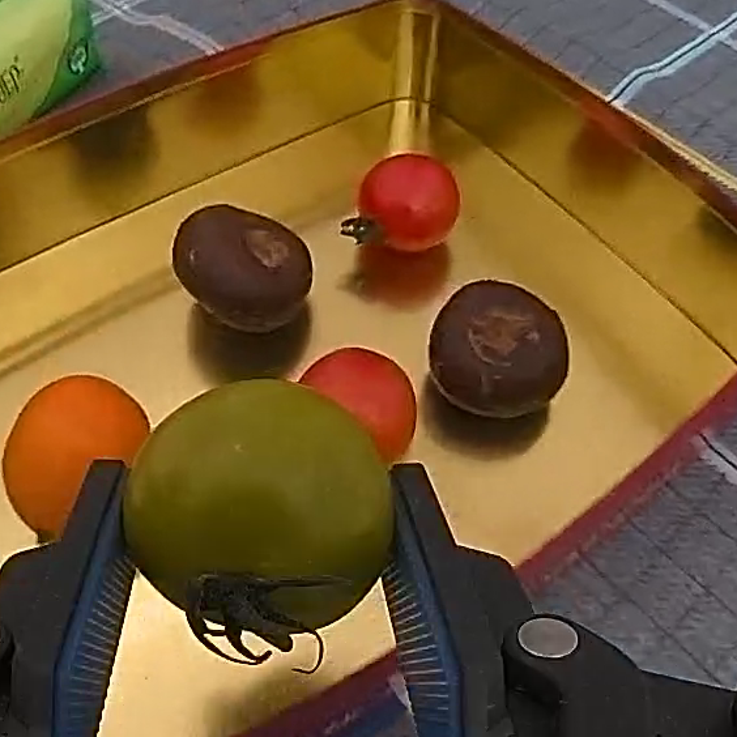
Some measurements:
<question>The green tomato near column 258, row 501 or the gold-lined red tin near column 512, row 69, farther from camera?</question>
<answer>The gold-lined red tin</answer>
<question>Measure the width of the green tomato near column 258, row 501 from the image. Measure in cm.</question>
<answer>Around 3.6 cm</answer>
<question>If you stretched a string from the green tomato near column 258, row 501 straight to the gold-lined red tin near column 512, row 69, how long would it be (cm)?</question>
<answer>Around 20.4 cm</answer>
